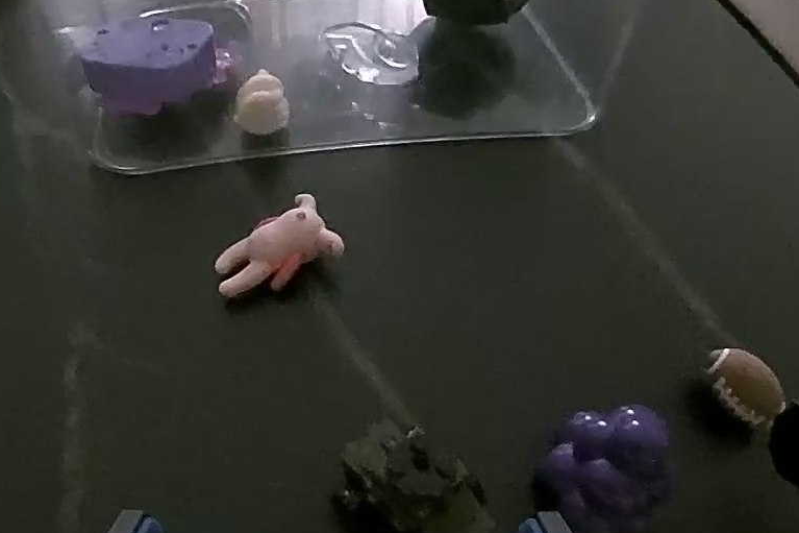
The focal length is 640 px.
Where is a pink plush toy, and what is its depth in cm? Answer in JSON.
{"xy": [281, 257], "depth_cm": 19.7}
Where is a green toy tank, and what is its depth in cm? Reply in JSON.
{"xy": [412, 499], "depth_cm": 14.5}
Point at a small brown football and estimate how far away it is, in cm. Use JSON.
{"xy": [745, 384], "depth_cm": 17.0}
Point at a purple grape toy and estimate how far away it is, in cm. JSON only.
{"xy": [609, 470], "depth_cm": 14.9}
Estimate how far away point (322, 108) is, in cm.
22.0
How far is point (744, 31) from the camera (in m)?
0.321
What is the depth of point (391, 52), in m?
0.201
